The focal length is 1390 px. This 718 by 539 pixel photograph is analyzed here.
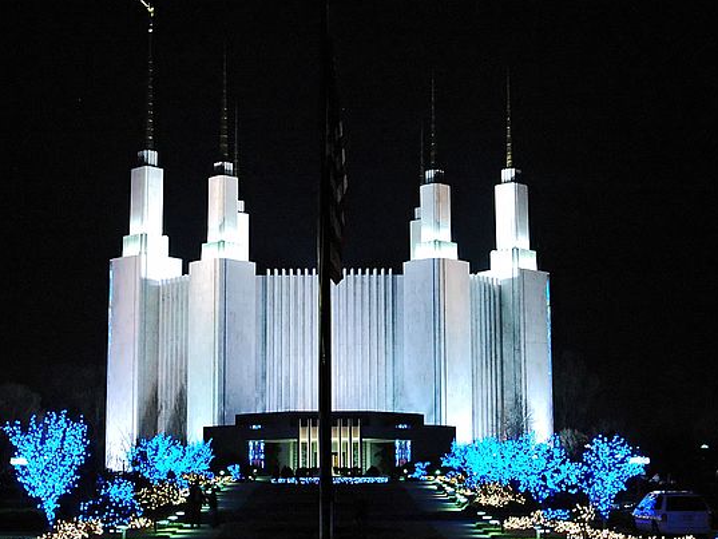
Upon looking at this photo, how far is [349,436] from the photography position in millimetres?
77139

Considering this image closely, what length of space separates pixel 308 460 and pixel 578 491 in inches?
1610

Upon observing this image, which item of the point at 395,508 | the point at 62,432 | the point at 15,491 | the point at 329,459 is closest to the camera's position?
the point at 329,459

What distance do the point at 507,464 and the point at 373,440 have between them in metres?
25.7

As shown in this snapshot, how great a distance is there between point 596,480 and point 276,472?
42.8m

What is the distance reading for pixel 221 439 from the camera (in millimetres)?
76992

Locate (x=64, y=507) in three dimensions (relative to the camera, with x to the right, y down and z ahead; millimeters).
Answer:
(-7543, 6108, 35544)

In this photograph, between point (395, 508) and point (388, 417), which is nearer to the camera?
point (395, 508)

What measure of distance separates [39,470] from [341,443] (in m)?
48.0

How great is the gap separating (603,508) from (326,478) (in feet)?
44.4

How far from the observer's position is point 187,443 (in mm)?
79261

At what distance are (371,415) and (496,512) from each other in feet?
136

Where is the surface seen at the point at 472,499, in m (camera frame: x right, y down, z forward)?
(3.51, 7.12, 43.15)

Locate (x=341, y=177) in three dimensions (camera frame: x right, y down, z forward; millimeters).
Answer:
(-289, -1529, 23107)

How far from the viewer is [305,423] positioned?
252 feet

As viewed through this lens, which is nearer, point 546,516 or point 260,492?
point 546,516

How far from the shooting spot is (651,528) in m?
28.7

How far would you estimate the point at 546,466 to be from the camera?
44043 mm

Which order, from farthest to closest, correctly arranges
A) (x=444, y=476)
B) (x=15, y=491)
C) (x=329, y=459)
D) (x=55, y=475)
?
1. (x=444, y=476)
2. (x=15, y=491)
3. (x=55, y=475)
4. (x=329, y=459)

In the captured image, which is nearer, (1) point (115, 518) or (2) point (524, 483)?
(1) point (115, 518)

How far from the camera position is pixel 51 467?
29873 millimetres

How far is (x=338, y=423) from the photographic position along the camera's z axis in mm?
77188

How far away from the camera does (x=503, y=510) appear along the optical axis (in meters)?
35.3
